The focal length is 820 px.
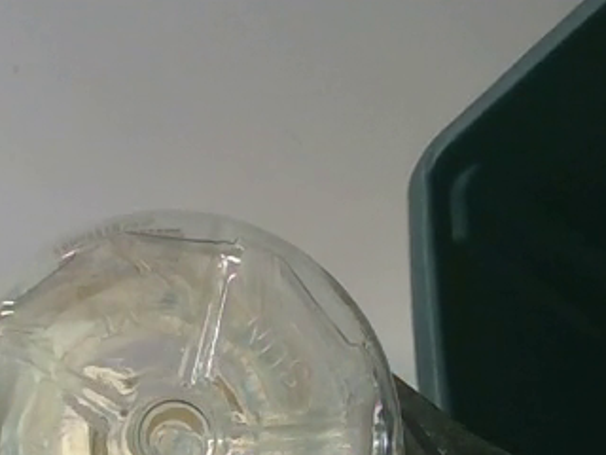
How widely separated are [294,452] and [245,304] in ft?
0.066

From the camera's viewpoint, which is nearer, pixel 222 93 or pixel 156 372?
pixel 156 372

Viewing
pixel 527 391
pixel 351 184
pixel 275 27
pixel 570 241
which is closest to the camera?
pixel 527 391

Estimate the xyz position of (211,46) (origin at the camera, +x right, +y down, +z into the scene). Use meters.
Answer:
(-0.059, -0.112, 0.518)

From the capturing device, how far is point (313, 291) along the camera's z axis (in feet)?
0.362

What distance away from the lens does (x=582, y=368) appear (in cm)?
32.1

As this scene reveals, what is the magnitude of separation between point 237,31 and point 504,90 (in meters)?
0.224

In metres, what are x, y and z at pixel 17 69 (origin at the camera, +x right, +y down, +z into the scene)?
(-0.203, -0.113, 0.574)

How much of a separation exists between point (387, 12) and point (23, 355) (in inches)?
15.79

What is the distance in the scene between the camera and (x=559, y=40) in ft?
1.025

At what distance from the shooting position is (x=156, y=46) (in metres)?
0.527

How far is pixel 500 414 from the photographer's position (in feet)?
0.886

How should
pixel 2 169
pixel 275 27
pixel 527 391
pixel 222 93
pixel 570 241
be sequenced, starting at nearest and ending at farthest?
pixel 527 391, pixel 570 241, pixel 275 27, pixel 222 93, pixel 2 169

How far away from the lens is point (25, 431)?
99 mm

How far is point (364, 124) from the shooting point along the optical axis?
21.51 inches

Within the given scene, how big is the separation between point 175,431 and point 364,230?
54.6cm

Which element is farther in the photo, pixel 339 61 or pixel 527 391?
pixel 339 61

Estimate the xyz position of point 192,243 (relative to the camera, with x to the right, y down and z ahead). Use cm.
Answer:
(-1.5, 0.2, 10.8)

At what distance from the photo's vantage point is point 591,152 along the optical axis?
1.103 feet

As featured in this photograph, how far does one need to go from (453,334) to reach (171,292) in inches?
7.41

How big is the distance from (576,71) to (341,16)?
0.625 feet

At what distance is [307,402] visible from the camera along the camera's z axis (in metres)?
0.106

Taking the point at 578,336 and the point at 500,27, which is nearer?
the point at 578,336
